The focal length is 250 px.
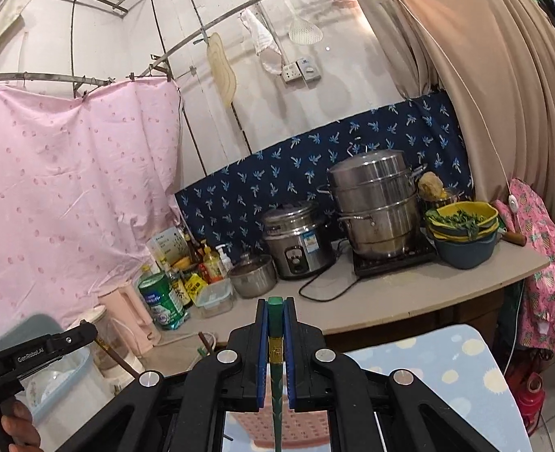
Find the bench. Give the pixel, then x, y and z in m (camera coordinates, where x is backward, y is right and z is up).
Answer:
[458, 362], at (-0.343, 0.358, -0.259)

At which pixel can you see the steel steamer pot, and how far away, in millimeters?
(377, 204), 696 millimeters

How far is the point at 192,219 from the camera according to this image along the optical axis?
132.3 centimetres

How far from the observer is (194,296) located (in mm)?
1037

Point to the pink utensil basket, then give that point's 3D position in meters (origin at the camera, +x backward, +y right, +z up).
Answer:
(287,427), at (-0.303, 0.017, -0.316)

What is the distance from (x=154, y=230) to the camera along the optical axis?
115.6 centimetres

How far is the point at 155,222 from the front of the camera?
1.157 m

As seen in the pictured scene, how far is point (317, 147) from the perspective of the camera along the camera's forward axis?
104.6 centimetres

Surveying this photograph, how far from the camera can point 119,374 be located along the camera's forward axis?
1.721 feet

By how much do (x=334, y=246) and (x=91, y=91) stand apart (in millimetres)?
1399

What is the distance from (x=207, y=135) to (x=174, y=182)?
31.1 cm

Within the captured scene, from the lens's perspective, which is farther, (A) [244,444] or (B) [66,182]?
(B) [66,182]

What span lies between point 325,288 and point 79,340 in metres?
0.742

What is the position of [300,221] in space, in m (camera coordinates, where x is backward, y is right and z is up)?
(-0.894, 0.080, 0.015)

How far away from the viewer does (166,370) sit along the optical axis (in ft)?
1.837

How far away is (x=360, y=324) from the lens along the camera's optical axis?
569 mm

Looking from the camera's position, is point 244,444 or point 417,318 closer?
point 244,444

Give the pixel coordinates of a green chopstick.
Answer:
(276, 399)

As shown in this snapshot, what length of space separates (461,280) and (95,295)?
1181 millimetres

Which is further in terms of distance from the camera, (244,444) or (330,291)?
(330,291)

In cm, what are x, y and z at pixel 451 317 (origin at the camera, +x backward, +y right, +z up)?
(-63.2, 56.6, -28.2)
